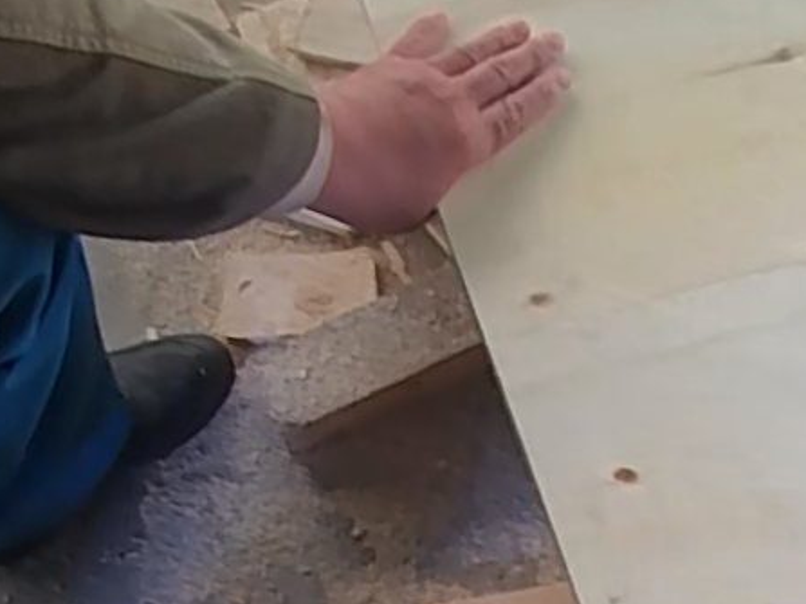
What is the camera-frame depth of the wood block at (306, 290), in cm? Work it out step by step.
Edges: (218, 302), (378, 294)
Real span parallel to the image plane: about 14.9 cm
Span in the image = sqrt((378 - 218)^2 + (302 - 294)^2) = 160 px
Focal length: about 1050 px
Distance from the camera = focal length * real span / span in the image = 1050 * 14.9 / 160 = 97.8 cm
